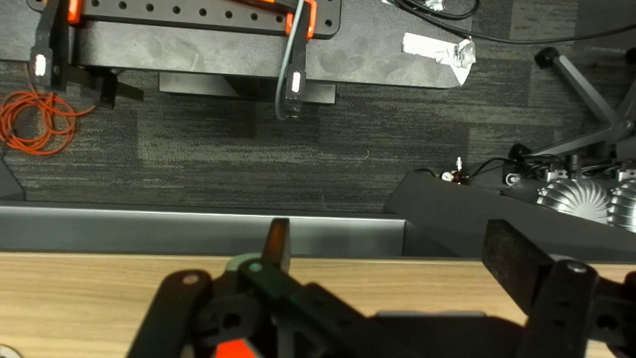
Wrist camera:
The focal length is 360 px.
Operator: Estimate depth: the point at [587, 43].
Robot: 144.9 centimeters, roughly.
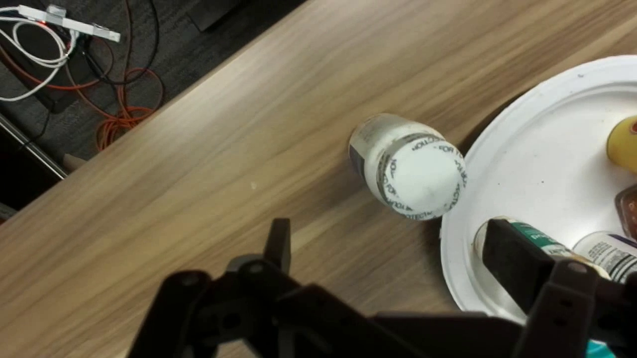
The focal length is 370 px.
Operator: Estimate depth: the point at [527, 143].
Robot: 24.9 centimeters, roughly.
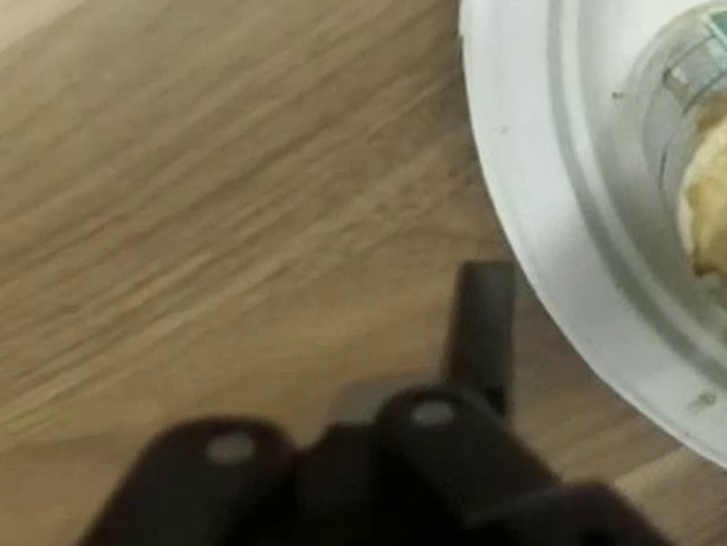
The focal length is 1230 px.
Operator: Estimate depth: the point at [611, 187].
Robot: 24.5 centimeters, roughly.
